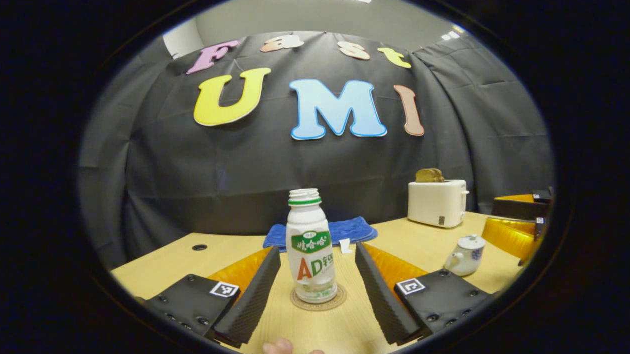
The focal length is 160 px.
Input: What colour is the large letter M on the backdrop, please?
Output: The large letter M is light blue.
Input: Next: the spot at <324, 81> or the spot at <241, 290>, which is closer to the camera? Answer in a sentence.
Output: Of the spot at <324, 81> and the spot at <241, 290>, the shallower in depth is the spot at <241, 290>.
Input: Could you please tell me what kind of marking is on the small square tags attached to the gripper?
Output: Black-and-white fiducial marker patterns
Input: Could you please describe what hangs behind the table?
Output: A dark curtain-like backdrop with colourful letters on it hangs behind the table.
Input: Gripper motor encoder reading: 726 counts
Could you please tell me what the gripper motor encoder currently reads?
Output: 726 counts
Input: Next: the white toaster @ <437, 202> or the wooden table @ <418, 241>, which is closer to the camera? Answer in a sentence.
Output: Of the two, the white toaster @ <437, 202> and the wooden table @ <418, 241>, the one nearest the camera is the wooden table.
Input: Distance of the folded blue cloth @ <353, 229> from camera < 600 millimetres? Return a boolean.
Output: true
